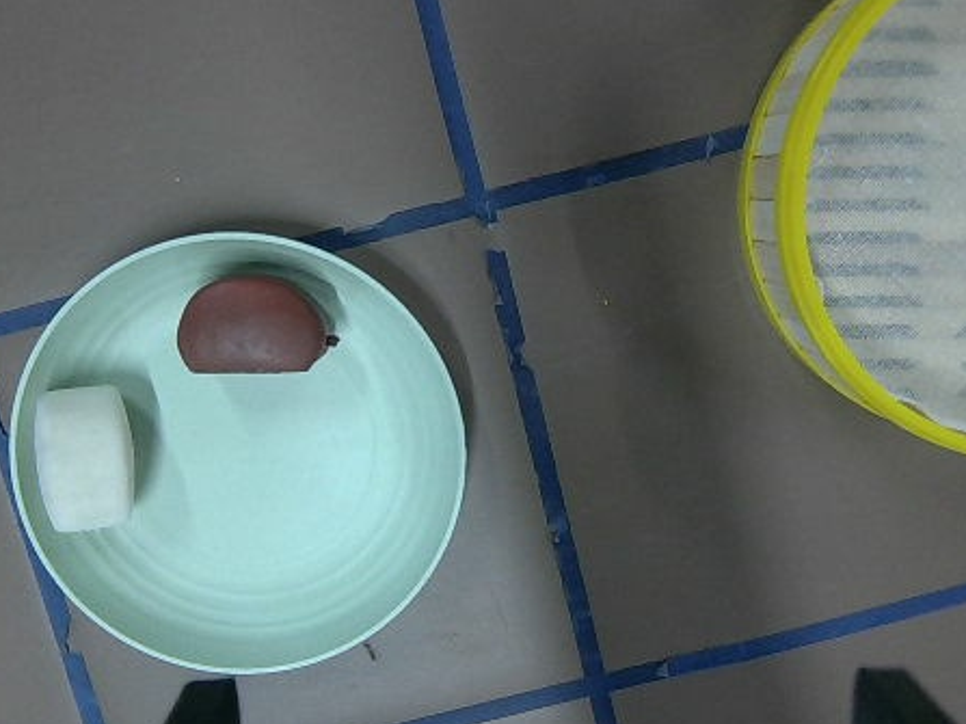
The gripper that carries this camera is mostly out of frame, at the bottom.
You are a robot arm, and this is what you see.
Q: Under 19 in from my fingertips to the white bun located at x=87, y=457? Answer yes or no.
A: Yes
